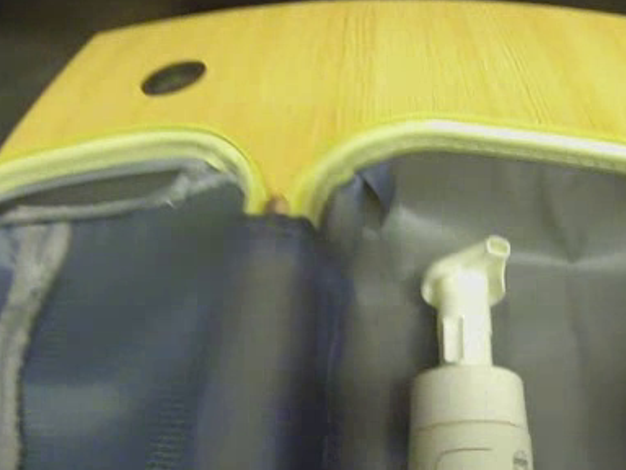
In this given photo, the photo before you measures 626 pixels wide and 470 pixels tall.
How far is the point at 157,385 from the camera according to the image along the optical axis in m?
0.197

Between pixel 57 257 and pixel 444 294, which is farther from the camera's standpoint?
pixel 57 257

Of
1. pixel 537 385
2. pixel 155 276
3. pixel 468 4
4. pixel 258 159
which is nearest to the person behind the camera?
pixel 537 385

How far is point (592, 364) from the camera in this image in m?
0.206

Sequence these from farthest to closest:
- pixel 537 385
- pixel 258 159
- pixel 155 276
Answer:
pixel 258 159, pixel 155 276, pixel 537 385

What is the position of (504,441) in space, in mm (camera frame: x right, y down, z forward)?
(60, 76, 147)

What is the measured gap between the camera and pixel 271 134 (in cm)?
37.0

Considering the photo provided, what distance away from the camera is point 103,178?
0.274 meters

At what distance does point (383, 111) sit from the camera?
0.372 meters

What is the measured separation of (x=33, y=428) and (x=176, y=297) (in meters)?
0.097

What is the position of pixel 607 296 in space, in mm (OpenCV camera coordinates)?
(147, 33, 231)

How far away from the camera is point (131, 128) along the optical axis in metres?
0.400

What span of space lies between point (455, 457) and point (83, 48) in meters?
0.595

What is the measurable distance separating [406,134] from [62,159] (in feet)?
0.616

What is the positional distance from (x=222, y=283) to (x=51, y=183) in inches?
5.89

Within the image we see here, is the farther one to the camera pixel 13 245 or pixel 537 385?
pixel 13 245

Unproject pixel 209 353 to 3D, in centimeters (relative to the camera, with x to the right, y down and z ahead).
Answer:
(-3.8, 4.5, 17.8)

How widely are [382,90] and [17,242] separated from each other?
283 millimetres

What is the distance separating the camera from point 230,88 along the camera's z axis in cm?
42.0

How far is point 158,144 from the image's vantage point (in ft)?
0.861

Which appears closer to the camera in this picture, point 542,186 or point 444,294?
point 444,294

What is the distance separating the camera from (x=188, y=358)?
201mm

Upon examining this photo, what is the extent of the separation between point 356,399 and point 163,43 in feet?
1.481
